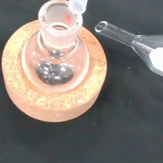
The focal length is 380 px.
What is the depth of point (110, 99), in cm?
32.0
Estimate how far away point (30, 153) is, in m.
0.290
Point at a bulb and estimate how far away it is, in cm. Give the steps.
Pixel: (54, 71)
Opposite edges: (23, 50), (84, 42)
Size in the image = √((84 − 23)² + (50 − 42)²) = 62 px
Actual size ≈ 4.5 cm
Depth = focal length × actual size / size in the image = 380 × 4.5 / 62 = 27.6 cm
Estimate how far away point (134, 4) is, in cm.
36.0
